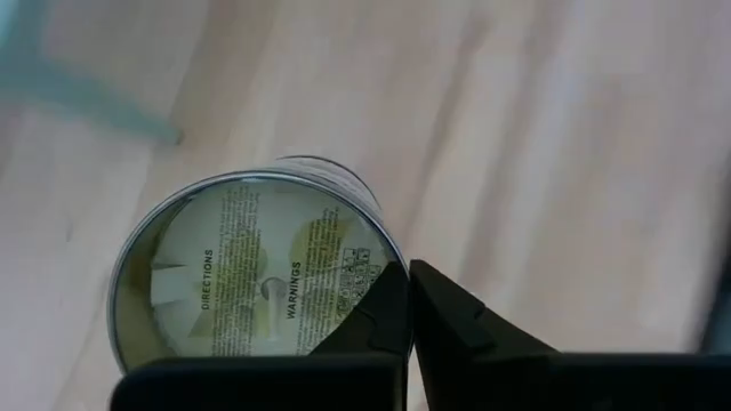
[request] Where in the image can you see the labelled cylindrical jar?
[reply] (246, 274)
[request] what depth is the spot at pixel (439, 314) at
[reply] ~7.2 centimetres
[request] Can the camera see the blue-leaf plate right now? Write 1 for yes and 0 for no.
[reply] 0
